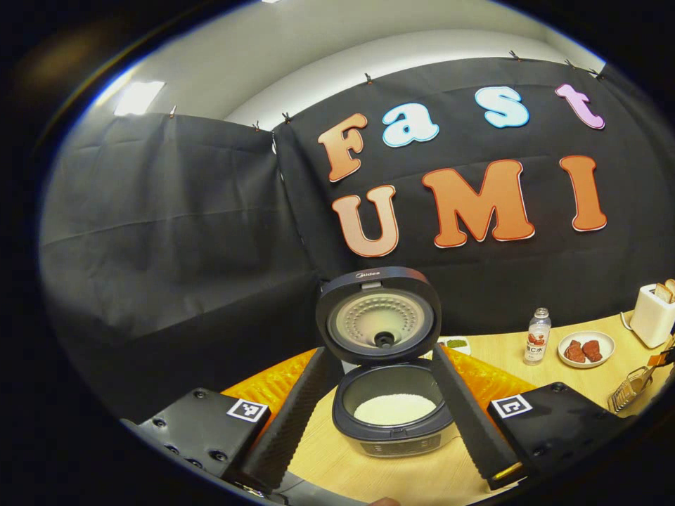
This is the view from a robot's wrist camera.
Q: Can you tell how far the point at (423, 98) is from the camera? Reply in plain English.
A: The point at (423, 98) has a depth from the camera of 64.6 cm.
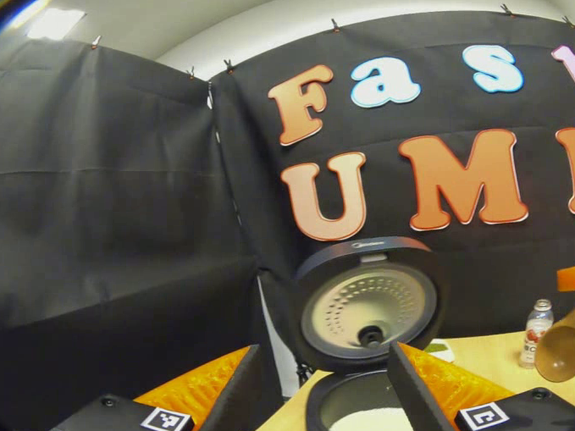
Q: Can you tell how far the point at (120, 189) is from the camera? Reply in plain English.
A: The point at (120, 189) has a depth from the camera of 69.7 cm.
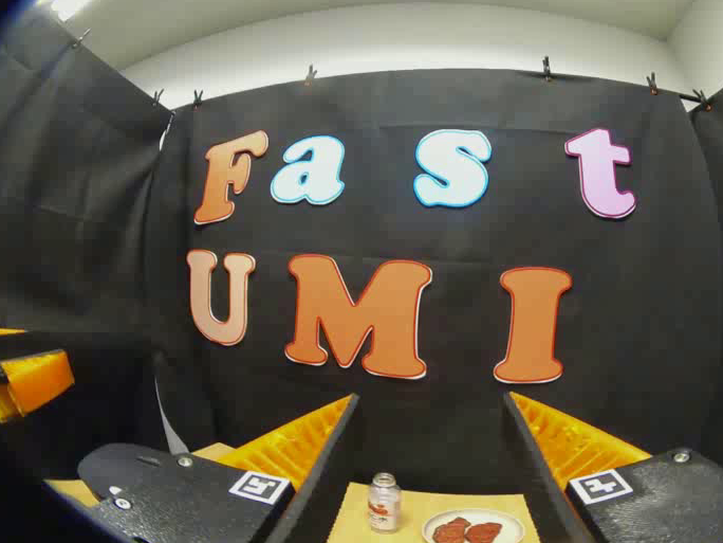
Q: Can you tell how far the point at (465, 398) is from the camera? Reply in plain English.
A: The point at (465, 398) has a depth from the camera of 70.1 cm.
